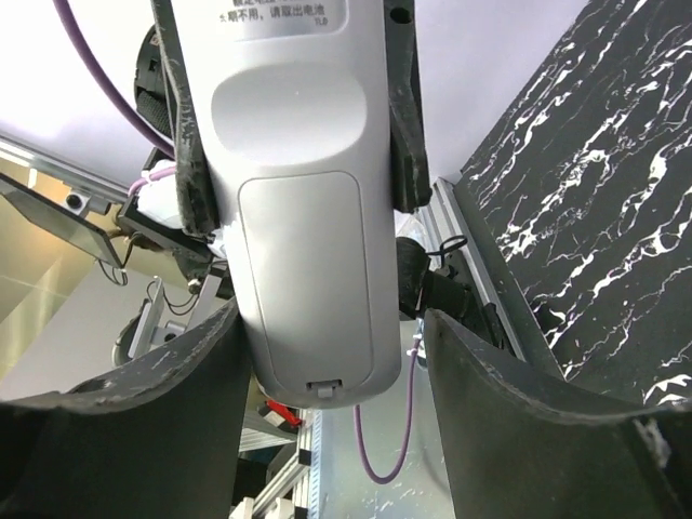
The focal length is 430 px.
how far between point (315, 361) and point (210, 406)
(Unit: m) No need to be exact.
0.03 meters
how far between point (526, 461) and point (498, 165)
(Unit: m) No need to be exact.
0.61 meters
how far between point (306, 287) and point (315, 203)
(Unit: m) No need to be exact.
0.02 meters
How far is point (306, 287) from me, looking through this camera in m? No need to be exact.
0.11 meters
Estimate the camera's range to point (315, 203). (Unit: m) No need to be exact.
0.10 meters
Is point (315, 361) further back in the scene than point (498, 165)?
no
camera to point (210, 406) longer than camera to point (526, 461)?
yes
